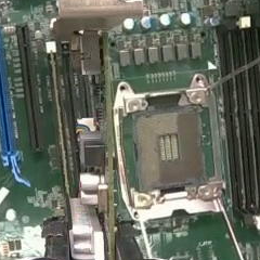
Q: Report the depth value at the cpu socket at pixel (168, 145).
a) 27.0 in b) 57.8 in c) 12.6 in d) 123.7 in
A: c
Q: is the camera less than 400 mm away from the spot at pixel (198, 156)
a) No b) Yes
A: b
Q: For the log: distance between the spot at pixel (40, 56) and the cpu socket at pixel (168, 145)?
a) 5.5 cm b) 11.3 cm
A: b
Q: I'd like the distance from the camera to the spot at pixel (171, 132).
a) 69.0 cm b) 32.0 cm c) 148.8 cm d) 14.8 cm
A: b
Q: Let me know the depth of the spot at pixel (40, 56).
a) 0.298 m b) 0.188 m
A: a
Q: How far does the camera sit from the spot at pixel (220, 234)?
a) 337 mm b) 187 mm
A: a
